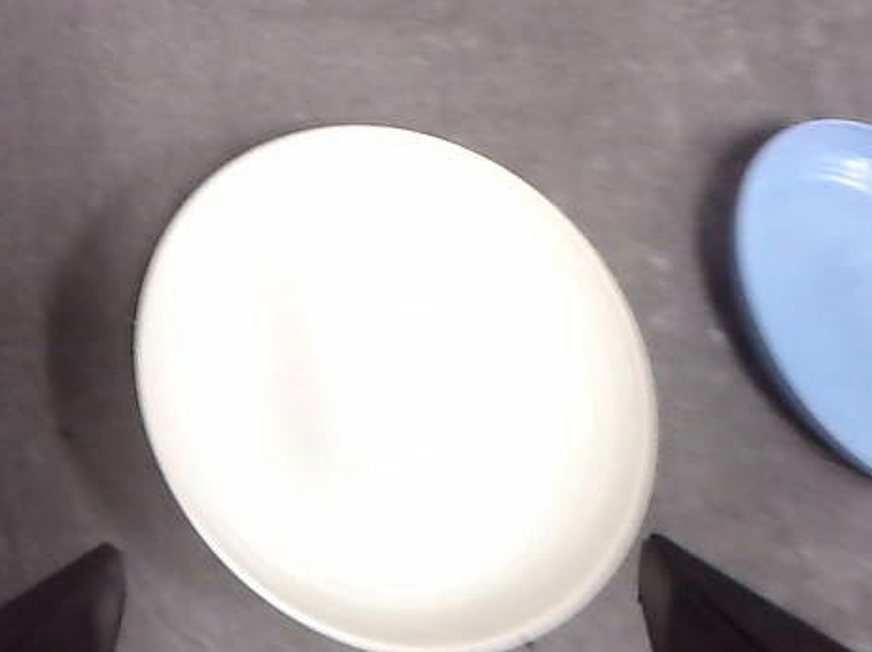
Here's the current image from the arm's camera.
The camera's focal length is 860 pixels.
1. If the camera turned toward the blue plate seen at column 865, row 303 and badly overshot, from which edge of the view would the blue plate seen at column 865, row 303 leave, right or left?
left
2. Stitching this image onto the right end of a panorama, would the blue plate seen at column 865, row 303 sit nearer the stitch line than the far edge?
no
